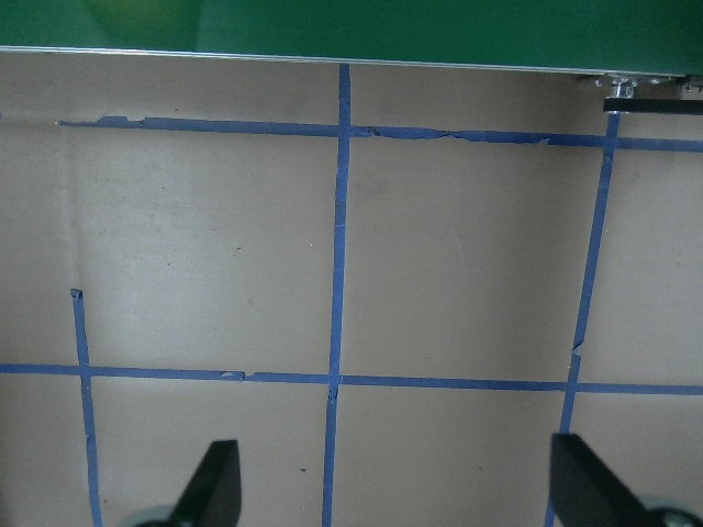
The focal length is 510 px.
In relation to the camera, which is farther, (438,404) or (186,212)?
(438,404)

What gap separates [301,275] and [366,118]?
15.5cm

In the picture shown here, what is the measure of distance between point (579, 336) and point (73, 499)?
1.807ft

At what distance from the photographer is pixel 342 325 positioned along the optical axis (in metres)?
0.492

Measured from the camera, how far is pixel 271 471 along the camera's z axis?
0.530 m

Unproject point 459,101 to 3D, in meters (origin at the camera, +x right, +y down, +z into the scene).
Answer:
(0.091, -0.141, 0.444)

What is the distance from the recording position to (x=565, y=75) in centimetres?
44.0

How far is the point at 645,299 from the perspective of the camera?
0.489 m

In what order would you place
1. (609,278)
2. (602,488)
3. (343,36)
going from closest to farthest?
(602,488)
(343,36)
(609,278)

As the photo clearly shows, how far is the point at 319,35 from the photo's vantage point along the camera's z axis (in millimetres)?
363

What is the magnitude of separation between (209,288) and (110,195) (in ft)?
0.396

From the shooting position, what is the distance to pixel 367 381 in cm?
50.7

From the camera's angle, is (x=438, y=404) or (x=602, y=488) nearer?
(x=602, y=488)

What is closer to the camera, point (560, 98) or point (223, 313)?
point (560, 98)

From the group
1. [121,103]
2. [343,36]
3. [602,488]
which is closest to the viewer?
[602,488]

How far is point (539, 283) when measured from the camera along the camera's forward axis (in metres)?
0.484

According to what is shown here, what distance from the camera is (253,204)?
463mm

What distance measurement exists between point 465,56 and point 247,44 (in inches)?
6.17

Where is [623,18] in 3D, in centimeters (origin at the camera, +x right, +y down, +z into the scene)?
(19.3, -17.7, 36.5)

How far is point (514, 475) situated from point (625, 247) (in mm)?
261

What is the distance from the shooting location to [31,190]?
0.458 meters

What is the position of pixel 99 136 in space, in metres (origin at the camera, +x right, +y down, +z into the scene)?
(-0.226, -0.111, 0.447)

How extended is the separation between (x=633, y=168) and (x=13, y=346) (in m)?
0.610
